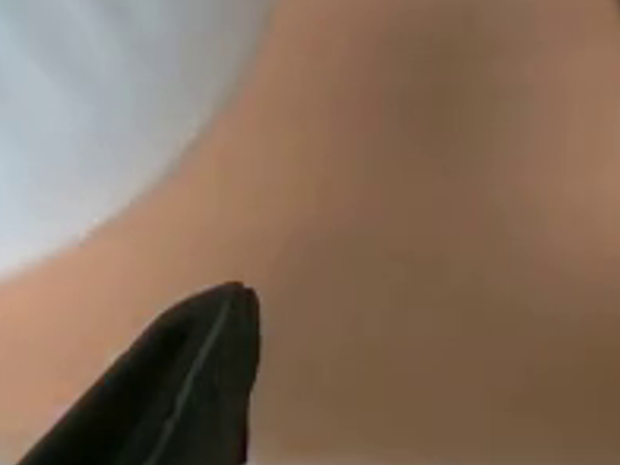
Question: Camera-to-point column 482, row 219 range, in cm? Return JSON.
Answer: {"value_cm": 22.6}

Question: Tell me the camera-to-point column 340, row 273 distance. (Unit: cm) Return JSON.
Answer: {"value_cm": 22.7}

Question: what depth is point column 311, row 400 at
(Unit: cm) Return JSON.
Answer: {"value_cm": 21.5}

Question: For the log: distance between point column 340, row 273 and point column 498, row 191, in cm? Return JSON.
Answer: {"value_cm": 3.9}

